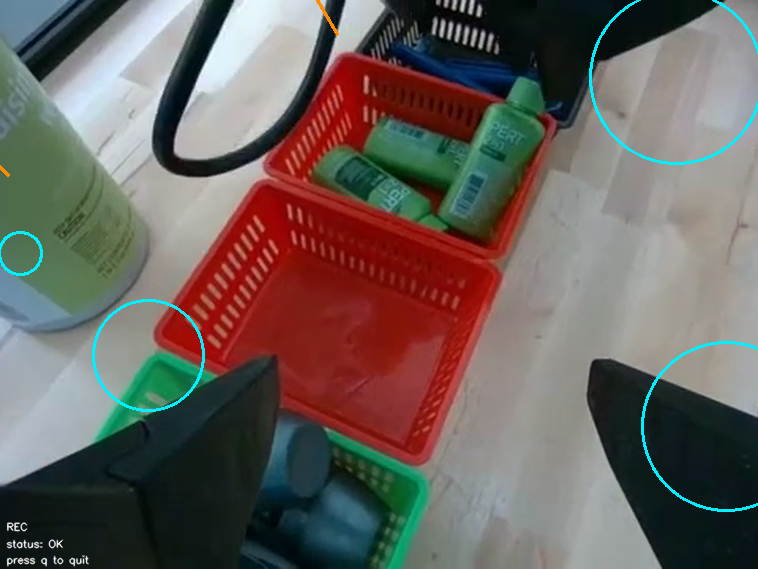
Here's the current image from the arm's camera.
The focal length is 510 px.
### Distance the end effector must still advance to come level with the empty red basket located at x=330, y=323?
Approximately 19.7 centimetres.

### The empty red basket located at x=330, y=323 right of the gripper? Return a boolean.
False

